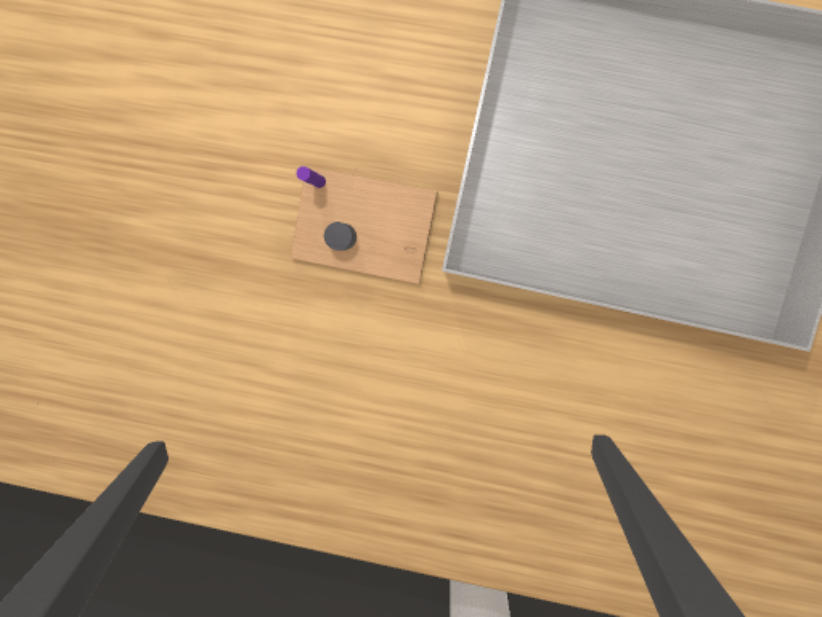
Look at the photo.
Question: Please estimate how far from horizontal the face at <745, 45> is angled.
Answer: 0 degrees

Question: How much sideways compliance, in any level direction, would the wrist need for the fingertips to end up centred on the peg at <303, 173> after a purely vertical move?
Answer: 14 cm

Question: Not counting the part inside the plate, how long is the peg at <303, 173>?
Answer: 5 cm

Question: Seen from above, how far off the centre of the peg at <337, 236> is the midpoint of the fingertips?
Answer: 10 cm

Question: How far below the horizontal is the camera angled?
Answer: 82 degrees

